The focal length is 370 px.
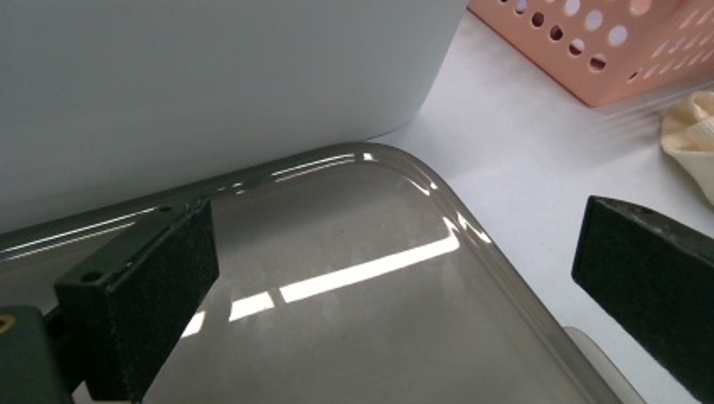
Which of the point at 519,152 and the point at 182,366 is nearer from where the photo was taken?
the point at 182,366

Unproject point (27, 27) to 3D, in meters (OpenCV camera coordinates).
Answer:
(-0.064, -0.034, 0.071)

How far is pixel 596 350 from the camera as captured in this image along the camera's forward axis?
122 mm

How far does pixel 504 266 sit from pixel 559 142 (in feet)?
0.293

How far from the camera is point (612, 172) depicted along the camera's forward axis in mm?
178

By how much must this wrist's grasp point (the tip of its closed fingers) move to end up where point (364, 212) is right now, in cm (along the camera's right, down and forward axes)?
(-0.7, 0.2, 2.5)

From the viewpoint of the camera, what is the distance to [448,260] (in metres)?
0.130

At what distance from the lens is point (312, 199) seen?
0.445 ft

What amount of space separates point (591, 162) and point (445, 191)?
0.281 feet

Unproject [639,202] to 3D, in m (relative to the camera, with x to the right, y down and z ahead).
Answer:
(0.131, 0.000, 0.168)

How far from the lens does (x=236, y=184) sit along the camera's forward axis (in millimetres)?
132

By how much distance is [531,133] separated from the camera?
0.611 ft

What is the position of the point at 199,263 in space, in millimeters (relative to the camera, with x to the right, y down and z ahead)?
(-34, 13, 79)

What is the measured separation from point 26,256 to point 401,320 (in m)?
0.114

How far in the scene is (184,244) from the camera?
2.86 inches

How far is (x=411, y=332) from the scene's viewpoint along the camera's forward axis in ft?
0.375

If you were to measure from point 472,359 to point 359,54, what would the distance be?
0.334 ft

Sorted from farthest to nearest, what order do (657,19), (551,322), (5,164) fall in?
(657,19) > (551,322) > (5,164)

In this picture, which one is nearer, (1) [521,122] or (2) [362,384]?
(2) [362,384]

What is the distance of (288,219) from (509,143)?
11.6cm

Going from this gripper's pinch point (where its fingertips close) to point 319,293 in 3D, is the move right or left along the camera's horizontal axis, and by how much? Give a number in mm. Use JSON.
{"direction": "left", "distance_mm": 22}

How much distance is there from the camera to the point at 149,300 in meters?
0.062

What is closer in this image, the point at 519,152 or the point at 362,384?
the point at 362,384

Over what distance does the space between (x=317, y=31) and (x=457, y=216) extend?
0.085 meters

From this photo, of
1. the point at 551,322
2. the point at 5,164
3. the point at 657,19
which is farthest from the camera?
the point at 657,19

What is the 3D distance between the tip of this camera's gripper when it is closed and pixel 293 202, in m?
0.040

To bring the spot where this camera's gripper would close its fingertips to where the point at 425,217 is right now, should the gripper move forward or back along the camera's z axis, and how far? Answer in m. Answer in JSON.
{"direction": "forward", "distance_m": 0.028}
